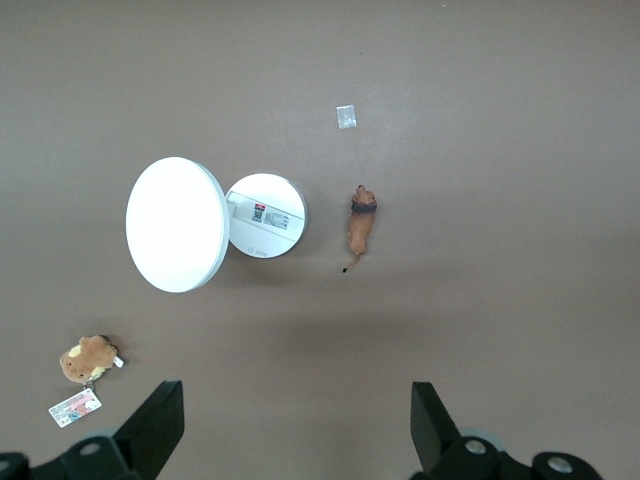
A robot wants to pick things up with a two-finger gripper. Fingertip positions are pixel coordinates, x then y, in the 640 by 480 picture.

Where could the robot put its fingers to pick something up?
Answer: [[342, 217], [379, 224]]

